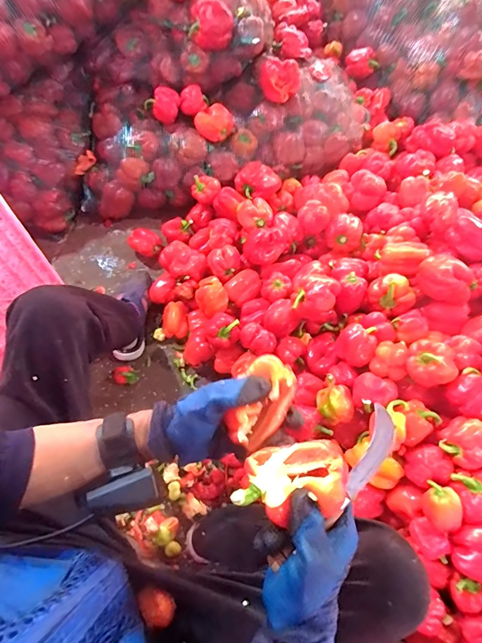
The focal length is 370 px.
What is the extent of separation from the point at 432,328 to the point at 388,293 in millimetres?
121

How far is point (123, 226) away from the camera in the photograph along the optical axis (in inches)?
43.47

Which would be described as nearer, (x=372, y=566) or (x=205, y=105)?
(x=372, y=566)

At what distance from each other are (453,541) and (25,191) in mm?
1206

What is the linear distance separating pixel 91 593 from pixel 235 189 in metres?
0.93

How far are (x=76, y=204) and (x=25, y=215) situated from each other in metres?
0.13

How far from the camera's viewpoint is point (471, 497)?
23.56 inches

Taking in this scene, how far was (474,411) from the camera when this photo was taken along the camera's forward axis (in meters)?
0.65

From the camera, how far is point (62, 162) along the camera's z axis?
1001 mm

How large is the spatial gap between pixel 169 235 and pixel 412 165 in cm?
68.2

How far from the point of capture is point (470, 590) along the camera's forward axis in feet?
1.93

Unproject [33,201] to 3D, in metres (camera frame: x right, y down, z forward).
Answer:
(-0.549, -0.316, 0.982)

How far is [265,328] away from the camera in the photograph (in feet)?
2.67

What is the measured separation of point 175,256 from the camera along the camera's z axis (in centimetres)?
90.6

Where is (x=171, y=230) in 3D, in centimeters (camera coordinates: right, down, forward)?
(-18.8, -24.5, 100.7)

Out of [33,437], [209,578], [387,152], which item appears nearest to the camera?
[33,437]

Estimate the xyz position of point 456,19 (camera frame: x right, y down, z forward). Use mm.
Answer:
(638, -893, 1100)

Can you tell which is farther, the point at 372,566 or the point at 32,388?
the point at 32,388

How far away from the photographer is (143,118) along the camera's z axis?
1.02 meters

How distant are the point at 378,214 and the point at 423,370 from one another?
45.9 centimetres

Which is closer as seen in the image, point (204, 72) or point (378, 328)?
point (378, 328)

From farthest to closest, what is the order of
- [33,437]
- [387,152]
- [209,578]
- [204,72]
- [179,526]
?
[387,152] > [204,72] > [179,526] > [209,578] > [33,437]

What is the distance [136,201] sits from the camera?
1.05 metres
